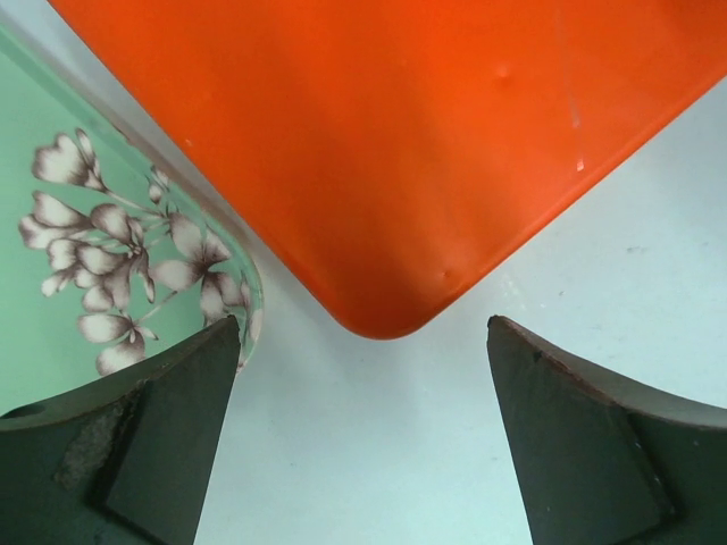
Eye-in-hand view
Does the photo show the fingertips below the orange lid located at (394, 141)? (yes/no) Yes.
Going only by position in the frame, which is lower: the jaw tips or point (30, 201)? In the frame, the jaw tips appear lower than point (30, 201).
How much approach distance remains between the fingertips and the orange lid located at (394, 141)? The orange lid located at (394, 141) is 0.044 meters ahead.
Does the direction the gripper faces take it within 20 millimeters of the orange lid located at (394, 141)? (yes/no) no
